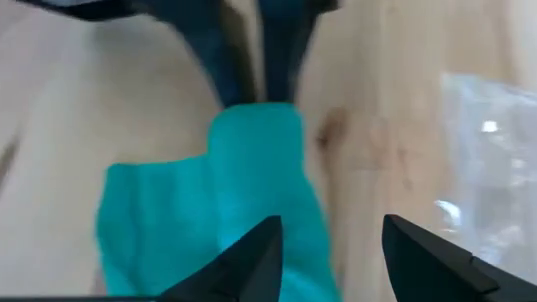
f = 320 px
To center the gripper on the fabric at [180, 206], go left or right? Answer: Should be left.
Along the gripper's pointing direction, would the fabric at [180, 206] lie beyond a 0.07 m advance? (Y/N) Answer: N.
